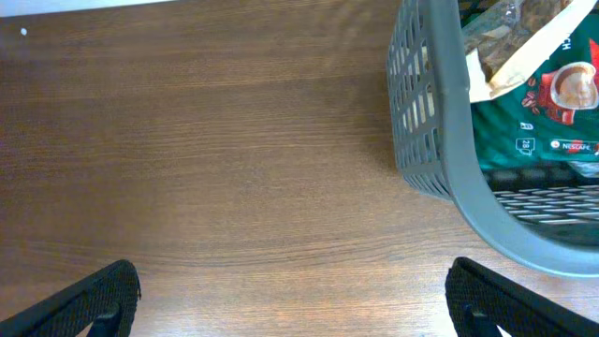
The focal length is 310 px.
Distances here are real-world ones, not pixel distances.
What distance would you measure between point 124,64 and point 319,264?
43.1 cm

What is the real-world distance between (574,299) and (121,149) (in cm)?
68.4

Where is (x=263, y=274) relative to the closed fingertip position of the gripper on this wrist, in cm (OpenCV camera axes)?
(-5.3, 11.8, 34.1)

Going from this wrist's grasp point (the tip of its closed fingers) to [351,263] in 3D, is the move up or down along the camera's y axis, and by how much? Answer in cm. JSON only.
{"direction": "down", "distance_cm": 10.0}

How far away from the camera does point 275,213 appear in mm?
443

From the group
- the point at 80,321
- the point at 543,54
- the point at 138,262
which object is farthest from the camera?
the point at 138,262

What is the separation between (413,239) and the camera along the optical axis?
43.0cm

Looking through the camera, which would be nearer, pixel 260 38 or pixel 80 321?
pixel 80 321

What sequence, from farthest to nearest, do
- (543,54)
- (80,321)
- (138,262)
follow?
(138,262)
(543,54)
(80,321)

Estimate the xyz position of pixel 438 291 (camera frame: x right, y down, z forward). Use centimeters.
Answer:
(19.3, 17.1, 42.2)

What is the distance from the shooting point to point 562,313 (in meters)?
0.06

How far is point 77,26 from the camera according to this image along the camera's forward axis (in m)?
0.48

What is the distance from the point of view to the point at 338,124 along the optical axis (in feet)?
1.48

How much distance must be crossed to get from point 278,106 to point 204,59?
139mm

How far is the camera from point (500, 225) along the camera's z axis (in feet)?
0.53

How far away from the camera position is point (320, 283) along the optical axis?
43.1 centimetres

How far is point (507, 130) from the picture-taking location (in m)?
0.34

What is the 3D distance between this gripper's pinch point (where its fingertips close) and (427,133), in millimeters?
192

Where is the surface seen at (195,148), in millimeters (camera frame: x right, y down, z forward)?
(-159, -31, 457)

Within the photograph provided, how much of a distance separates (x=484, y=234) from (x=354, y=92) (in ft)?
1.07

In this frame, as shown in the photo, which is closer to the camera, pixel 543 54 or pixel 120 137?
pixel 543 54

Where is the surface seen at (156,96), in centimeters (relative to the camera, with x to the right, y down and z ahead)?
(-22.3, -11.2, 46.8)

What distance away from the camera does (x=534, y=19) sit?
0.29m

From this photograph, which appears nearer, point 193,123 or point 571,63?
point 571,63

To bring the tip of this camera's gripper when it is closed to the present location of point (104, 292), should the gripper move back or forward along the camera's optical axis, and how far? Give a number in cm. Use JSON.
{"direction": "back", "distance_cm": 1.8}

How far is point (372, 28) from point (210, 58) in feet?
0.83

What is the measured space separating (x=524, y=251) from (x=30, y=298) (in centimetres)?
61.6
